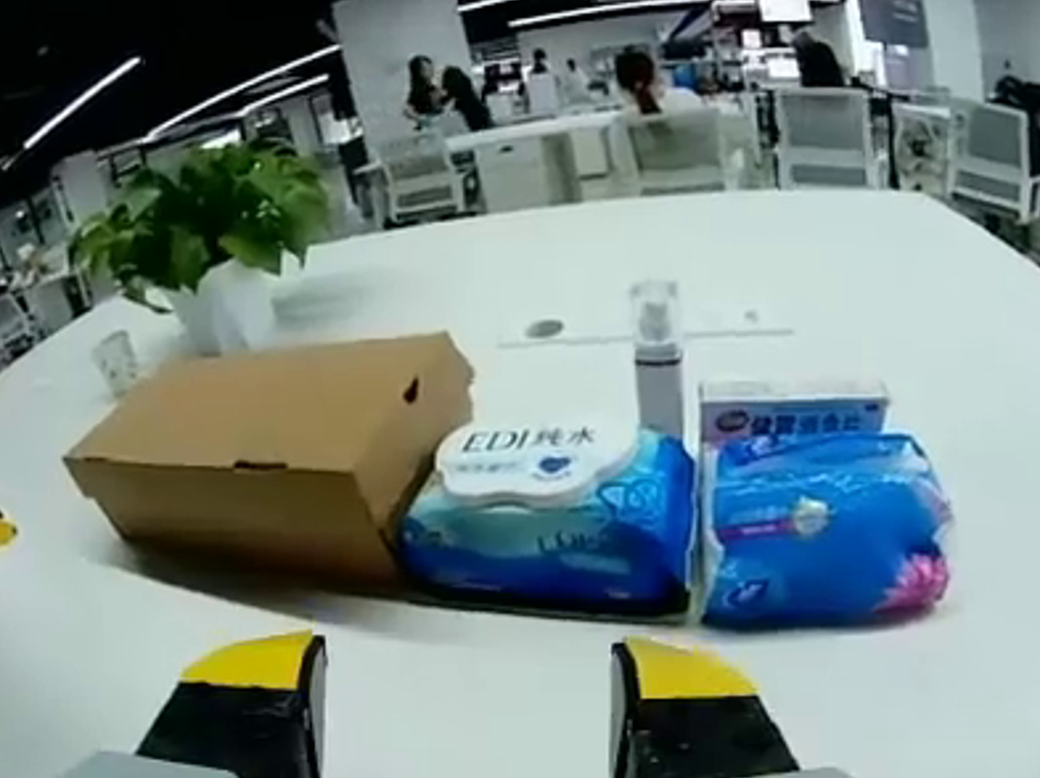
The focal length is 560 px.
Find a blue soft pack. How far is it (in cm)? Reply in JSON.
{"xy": [535, 512], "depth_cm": 25.5}
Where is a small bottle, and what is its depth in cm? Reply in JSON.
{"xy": [660, 353], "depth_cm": 30.2}
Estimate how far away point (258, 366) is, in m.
0.411
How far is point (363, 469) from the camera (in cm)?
27.2
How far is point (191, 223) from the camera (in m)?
0.630
